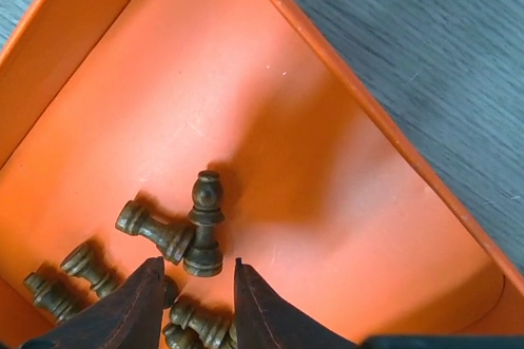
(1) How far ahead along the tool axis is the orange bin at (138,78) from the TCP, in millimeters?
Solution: Roughly 61mm ahead of the tips.
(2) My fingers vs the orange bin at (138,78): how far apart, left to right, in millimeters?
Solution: Roughly 23mm to the left for the orange bin at (138,78).
